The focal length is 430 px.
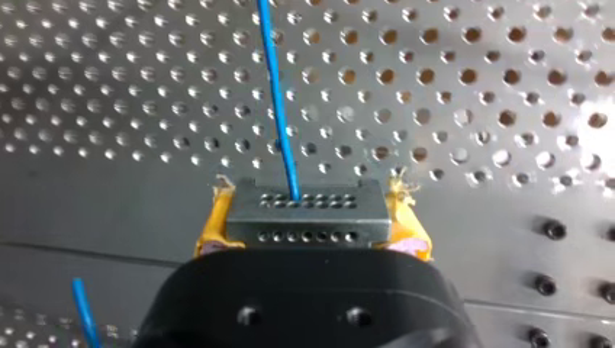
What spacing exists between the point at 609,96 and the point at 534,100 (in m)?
0.032

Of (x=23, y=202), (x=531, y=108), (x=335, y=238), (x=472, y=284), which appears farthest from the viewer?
(x=23, y=202)

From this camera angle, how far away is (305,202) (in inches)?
4.70

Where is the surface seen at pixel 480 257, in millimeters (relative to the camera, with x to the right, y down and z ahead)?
(92, 41, 231)

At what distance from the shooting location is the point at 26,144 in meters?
0.293

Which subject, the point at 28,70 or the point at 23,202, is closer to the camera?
the point at 28,70

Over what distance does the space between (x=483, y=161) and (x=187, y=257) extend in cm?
18.4

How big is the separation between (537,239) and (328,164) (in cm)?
11.4

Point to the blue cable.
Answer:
(280, 109)

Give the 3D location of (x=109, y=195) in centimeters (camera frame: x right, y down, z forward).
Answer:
(-12.8, 1.0, 28.4)

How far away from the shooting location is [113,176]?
0.280 metres

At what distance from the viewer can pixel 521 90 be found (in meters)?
0.211

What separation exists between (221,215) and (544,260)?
180 millimetres

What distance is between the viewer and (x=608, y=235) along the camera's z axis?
0.213 m

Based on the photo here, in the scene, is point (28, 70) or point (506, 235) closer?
point (506, 235)

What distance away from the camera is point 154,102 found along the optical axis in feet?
0.861

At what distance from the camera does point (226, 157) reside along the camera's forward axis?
25.8 centimetres

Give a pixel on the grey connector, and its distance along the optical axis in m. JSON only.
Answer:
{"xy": [305, 213], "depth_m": 0.115}

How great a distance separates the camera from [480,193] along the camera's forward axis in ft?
0.738
